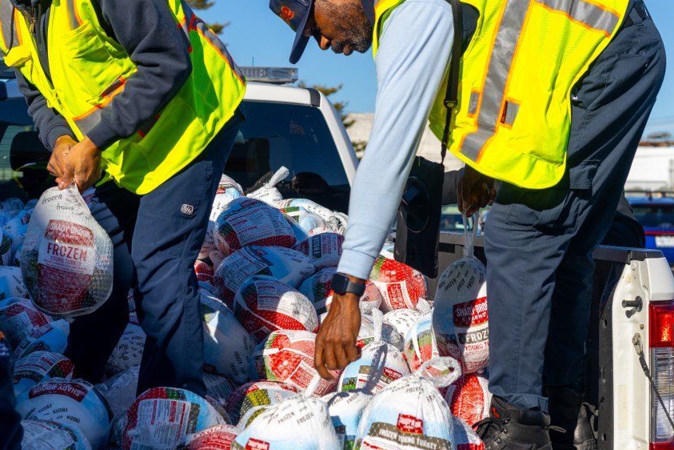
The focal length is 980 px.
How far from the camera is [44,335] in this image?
369 cm

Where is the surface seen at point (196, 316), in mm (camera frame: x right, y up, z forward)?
(-459, -299, 3183)

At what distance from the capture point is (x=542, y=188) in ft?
9.04

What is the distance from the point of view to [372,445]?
8.05ft

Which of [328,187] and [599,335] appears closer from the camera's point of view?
[599,335]

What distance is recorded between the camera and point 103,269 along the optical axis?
3196 millimetres

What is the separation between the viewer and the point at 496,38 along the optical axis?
2.69m

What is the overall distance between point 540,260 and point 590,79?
21.2 inches

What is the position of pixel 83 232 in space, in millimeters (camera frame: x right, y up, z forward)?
(-827, -25, 3166)

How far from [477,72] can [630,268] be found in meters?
0.79

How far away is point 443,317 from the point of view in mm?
3388

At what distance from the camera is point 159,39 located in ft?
9.72

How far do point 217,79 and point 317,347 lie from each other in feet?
3.83

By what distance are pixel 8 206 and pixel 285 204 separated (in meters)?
1.36

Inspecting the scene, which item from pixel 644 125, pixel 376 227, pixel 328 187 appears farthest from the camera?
pixel 328 187

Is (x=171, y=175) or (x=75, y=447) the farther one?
(x=171, y=175)

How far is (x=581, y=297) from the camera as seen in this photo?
306cm

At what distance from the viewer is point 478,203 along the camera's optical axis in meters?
3.44

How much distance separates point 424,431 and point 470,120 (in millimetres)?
865

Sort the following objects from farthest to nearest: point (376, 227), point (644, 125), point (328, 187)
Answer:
point (328, 187) → point (644, 125) → point (376, 227)

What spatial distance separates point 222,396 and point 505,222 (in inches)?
47.3

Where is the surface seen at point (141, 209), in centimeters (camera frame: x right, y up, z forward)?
(-65, 5, 321)

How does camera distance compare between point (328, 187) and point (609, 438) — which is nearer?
point (609, 438)
